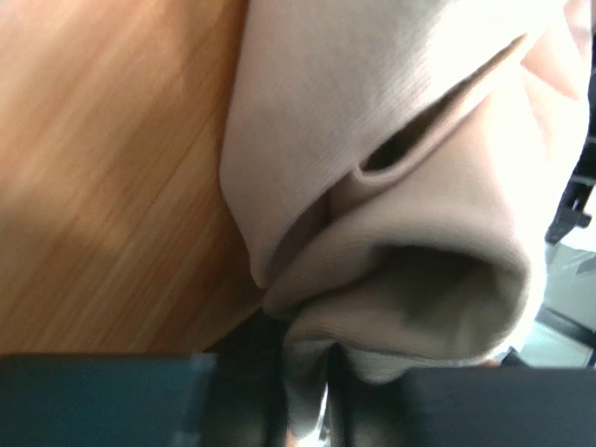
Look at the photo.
Q: distance between the spot at pixel (501, 26) and the spot at pixel (443, 108)? In inches, please. Format: JSON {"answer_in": 0.6}
How far does the camera sit from the spot at pixel (443, 108)? In inches, please. Format: JSON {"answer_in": 2.7}
Quick one: depth of the spot at pixel (413, 125)? In inches, please. Format: JSON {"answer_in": 2.8}
how far away is the spot at pixel (385, 52) from the camera in this shot
In inches, please. Format: JSON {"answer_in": 2.4}
What's the camera's distance to the spot at pixel (301, 154)? In inches, please. Format: JSON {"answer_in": 2.8}
